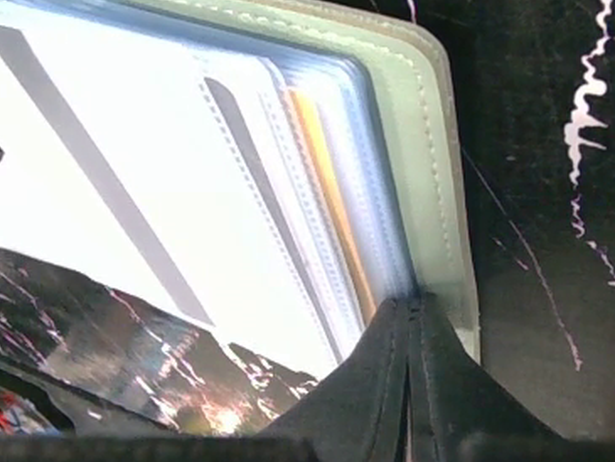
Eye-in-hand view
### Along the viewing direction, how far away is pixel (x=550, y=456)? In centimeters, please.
3.2

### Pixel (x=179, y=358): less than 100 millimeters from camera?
No

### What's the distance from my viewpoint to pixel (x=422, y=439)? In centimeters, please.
7.9

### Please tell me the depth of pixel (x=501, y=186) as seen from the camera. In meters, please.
0.115

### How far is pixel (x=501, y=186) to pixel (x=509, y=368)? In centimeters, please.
5.5

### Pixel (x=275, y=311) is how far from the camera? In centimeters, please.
16.1

